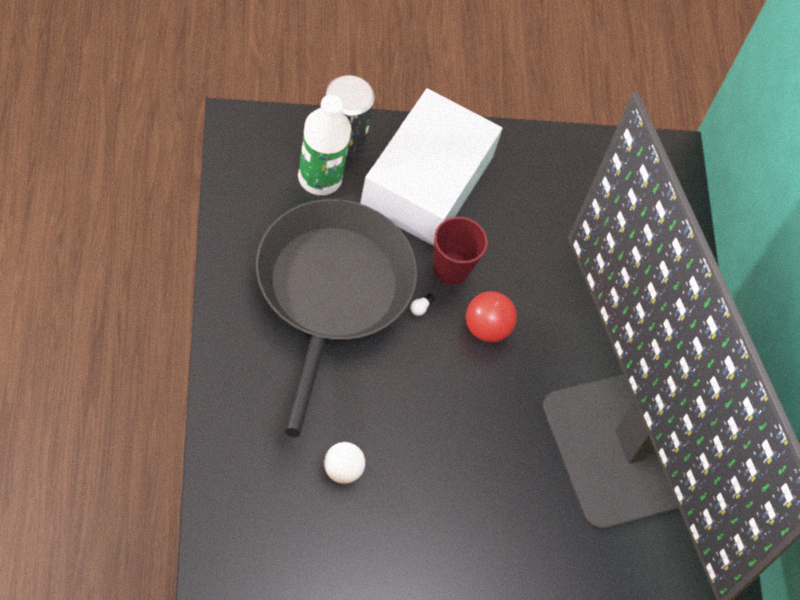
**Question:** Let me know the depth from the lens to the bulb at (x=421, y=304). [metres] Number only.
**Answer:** 2.25

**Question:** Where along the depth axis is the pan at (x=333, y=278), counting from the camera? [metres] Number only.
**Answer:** 2.27

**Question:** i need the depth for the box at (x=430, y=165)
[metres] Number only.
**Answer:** 2.30

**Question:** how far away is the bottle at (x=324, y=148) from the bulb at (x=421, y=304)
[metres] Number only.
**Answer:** 0.27

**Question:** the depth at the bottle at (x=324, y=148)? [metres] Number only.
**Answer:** 2.24

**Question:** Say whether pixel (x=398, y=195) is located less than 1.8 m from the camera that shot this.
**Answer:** no

